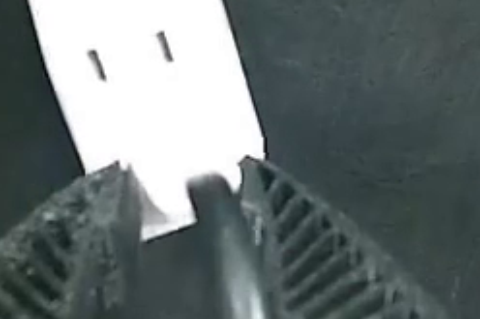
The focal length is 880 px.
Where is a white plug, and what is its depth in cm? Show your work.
Position in the image: (126, 4)
Endpoints: (54, 89), (229, 26)
Size in pixels = √((229 - 54)² + (89 - 26)²) = 186 px
True size ≈ 2.9 cm
Depth = focal length · true size / size in pixels = 880 · 2.9 / 186 = 13.7 cm
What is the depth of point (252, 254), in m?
0.110
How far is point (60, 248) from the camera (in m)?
0.109
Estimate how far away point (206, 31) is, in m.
0.131
